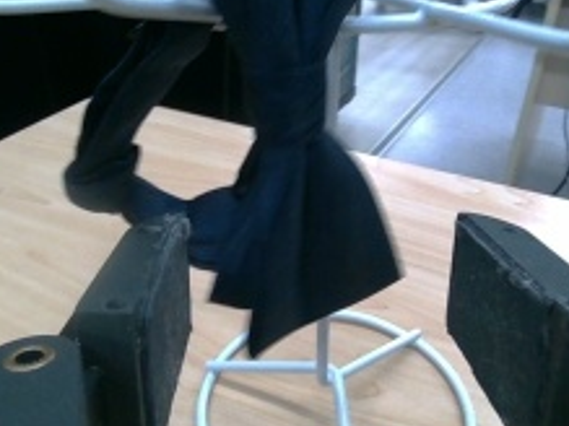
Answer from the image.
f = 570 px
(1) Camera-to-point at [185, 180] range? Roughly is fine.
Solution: 0.5m
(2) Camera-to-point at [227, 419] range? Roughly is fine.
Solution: 0.3m
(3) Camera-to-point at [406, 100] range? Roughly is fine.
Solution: 2.2m
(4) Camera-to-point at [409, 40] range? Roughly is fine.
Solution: 2.9m
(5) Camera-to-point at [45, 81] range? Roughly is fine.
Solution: 1.4m
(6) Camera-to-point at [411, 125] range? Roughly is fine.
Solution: 2.0m
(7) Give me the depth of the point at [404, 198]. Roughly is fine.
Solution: 0.4m
